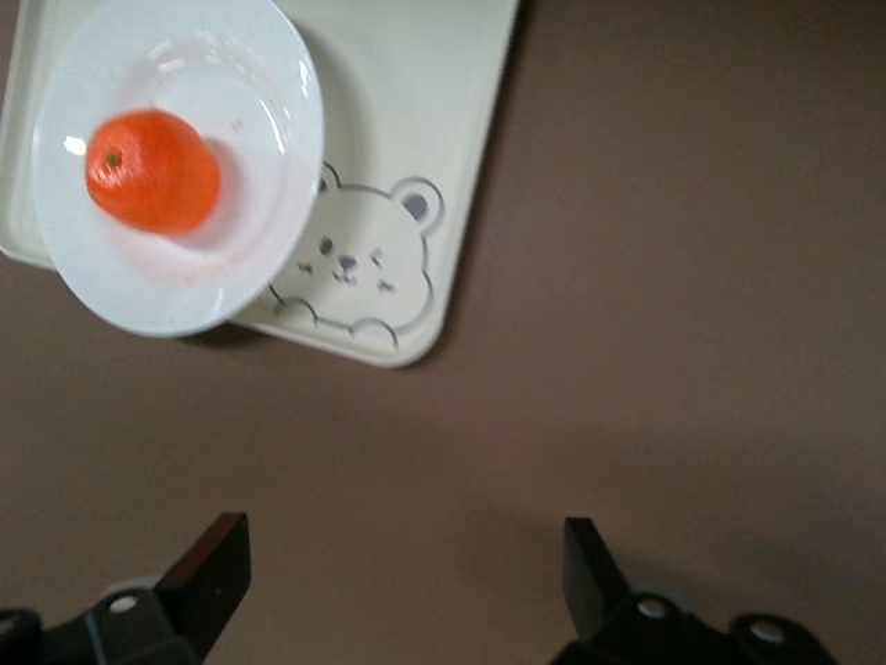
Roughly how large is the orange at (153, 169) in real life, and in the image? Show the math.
Actual size: about 7.1 cm
Edge pixels: (131, 225), (175, 116)
Apparent size = sqrt((175 - 131)^2 + (225 - 116)^2) = 118 px
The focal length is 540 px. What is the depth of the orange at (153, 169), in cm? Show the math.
Depth = focal length * actual size / apparent size = 540 * 7.1 / 118 = 32.5 cm
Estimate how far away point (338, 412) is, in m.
0.338
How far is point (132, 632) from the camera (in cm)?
9.6
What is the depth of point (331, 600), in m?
0.339
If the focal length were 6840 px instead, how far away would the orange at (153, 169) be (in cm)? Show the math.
Depth = focal length * actual size / apparent size = 6840 * 7.1 / 118 = 411.6 cm
